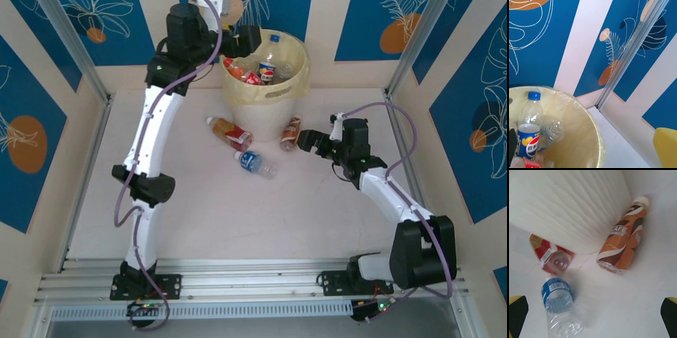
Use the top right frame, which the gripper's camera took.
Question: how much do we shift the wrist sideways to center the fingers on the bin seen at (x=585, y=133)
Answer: Right: 0.006 m

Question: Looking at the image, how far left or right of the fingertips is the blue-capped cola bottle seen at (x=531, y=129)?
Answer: Left: 0.128 m

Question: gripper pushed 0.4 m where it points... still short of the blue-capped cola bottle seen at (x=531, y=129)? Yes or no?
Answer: No

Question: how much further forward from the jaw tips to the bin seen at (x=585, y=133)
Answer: Roughly 0.187 m

